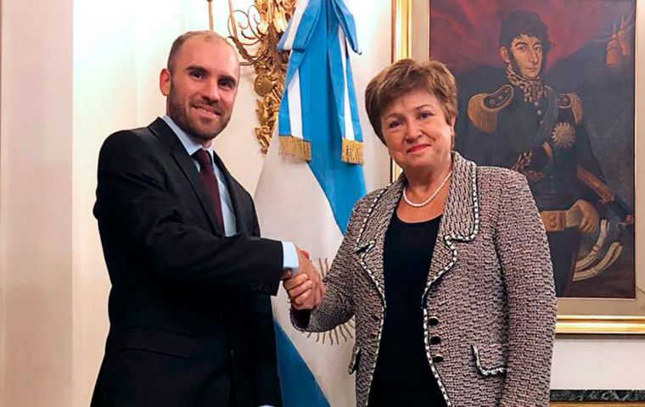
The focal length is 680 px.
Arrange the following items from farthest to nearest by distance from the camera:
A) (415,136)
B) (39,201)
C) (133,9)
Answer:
1. (133,9)
2. (39,201)
3. (415,136)

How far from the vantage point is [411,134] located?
63.6 inches

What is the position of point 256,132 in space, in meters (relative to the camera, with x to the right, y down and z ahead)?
(-0.24, -0.26, 2.52)

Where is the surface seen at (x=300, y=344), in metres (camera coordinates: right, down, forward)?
(-0.07, 0.46, 2.21)

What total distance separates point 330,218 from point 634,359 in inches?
46.7

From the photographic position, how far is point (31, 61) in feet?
6.85

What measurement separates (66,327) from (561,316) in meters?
1.63

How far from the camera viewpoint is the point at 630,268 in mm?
2395

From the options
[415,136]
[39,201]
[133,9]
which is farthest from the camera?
[133,9]

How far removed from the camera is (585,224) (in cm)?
240

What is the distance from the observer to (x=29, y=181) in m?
2.09

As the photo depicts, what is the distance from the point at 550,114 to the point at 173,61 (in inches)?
54.4

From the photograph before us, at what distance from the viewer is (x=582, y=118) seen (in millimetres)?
2434

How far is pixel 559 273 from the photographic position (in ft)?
7.84

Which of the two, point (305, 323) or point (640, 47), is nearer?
point (305, 323)

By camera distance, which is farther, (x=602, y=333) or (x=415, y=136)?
(x=602, y=333)

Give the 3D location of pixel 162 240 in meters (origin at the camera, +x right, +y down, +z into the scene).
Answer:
(-0.34, 0.08, 1.44)

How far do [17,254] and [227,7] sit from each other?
3.77ft

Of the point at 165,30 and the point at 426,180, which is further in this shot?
the point at 165,30

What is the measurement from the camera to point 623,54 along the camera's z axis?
245 centimetres

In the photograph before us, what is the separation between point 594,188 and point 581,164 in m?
0.10

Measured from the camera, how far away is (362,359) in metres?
1.60

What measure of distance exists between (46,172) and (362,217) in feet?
3.26
